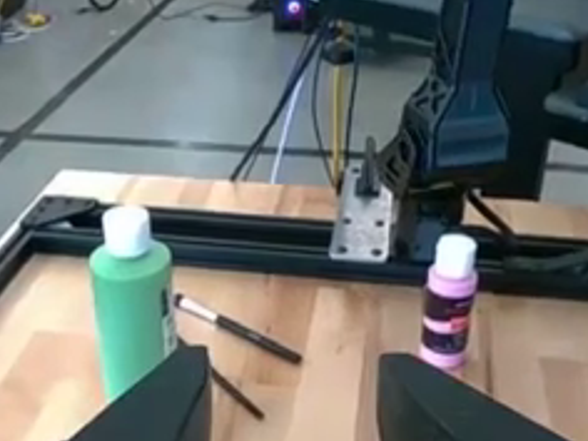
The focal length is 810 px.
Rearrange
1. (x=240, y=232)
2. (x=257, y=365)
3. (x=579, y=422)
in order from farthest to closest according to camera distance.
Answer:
(x=240, y=232) > (x=257, y=365) > (x=579, y=422)

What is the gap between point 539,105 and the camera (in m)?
0.97

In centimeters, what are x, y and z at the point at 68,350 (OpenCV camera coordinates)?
(-17.7, 10.1, 61.6)

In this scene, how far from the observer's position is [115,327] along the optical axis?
483mm

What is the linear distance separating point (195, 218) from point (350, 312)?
7.51 inches

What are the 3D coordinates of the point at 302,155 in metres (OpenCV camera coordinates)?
(0.024, -0.227, 2.880)

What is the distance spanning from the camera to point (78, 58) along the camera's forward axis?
3.83m

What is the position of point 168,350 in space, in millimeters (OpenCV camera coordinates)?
(-80, 82, 504)

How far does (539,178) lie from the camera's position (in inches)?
39.93

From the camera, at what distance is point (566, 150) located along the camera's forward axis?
9.131 feet

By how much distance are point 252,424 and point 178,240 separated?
23.9 centimetres

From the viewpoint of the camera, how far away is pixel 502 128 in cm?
64.2

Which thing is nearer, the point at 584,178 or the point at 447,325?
the point at 447,325

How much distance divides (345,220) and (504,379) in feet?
0.74

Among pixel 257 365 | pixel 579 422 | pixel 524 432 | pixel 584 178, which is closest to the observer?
pixel 524 432

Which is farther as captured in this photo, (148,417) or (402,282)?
(402,282)

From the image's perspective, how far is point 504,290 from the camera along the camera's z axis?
70.3 centimetres

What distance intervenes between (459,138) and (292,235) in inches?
7.60

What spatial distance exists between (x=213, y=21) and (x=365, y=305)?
394.2cm

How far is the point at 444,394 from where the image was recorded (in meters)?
0.09

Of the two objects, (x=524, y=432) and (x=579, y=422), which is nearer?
(x=524, y=432)

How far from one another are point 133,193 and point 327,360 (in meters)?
0.32

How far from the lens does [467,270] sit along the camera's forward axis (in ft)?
1.90
